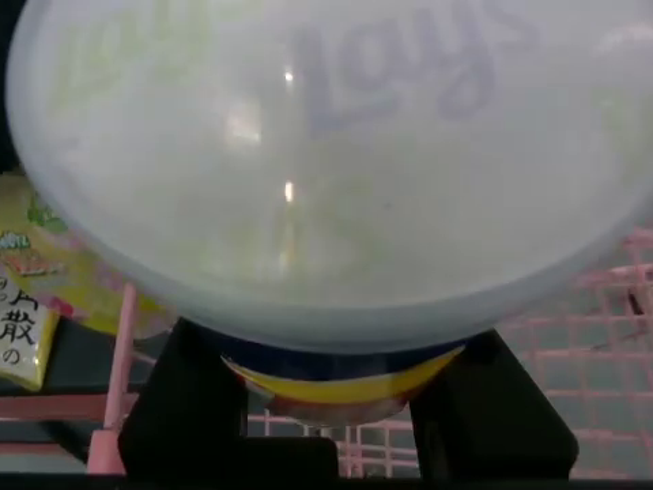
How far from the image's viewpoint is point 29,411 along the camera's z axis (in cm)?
44.2

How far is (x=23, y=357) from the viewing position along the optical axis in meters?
0.43

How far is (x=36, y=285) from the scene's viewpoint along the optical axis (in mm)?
360

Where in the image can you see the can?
[354,150]

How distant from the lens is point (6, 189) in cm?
28.9

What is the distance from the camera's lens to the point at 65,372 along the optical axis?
43.1cm

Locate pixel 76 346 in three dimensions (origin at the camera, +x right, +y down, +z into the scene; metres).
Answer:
(-0.259, 0.106, 0.439)

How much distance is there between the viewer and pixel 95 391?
1.384 ft

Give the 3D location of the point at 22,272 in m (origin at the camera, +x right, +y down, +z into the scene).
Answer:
(-0.255, 0.024, 0.349)

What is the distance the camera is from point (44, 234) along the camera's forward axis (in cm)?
29.3

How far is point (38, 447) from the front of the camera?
832 millimetres
